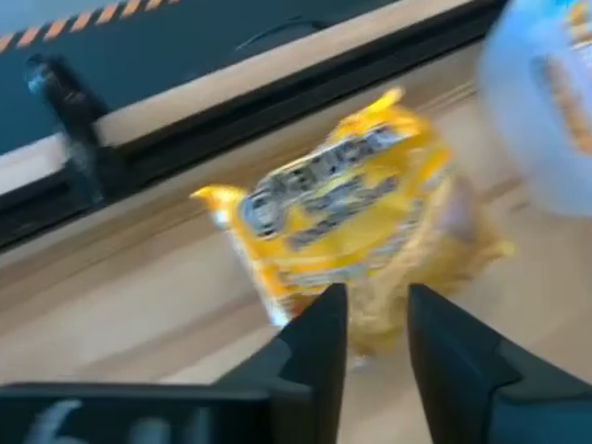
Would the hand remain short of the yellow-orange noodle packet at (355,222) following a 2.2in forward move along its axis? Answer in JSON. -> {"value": true}
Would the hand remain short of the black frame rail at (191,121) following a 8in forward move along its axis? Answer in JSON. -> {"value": false}
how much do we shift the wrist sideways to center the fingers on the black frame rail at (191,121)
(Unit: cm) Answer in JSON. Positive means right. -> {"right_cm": -8.9}
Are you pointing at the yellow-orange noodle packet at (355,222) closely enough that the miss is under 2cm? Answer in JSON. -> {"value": true}
